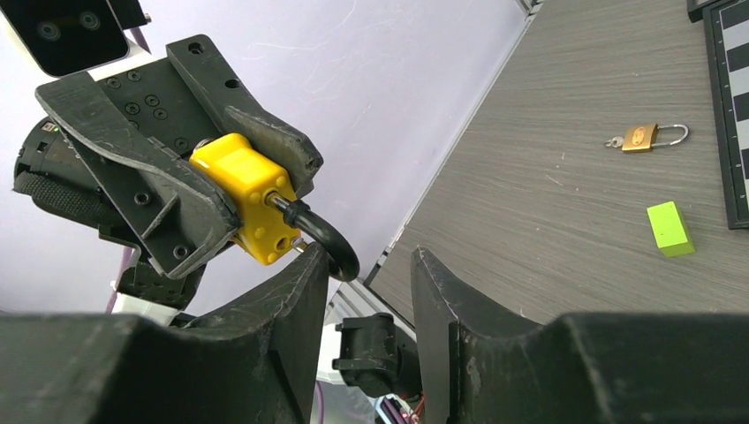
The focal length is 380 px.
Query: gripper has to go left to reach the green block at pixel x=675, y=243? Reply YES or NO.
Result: NO.
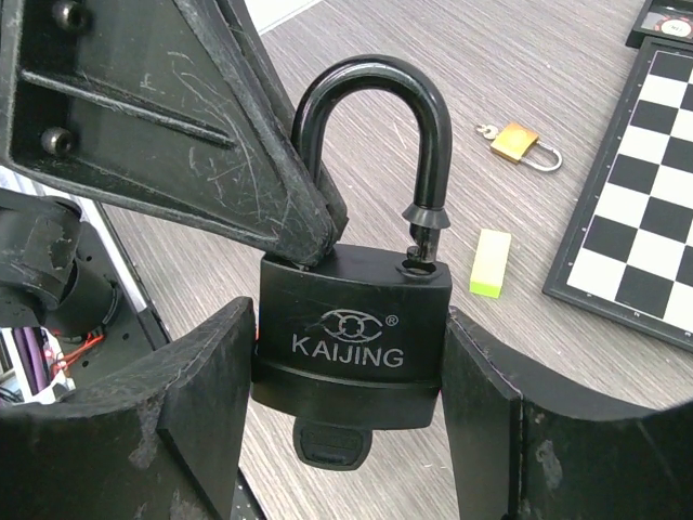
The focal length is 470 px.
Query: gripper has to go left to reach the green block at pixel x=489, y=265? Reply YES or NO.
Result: NO.
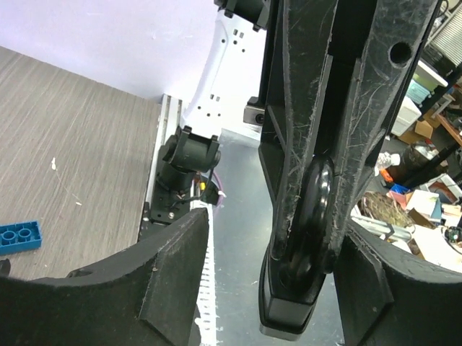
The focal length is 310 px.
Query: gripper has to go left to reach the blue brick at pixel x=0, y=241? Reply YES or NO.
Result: YES.
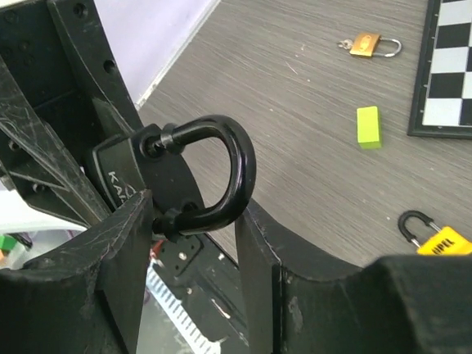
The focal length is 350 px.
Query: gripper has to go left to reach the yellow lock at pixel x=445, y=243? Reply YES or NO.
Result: NO.
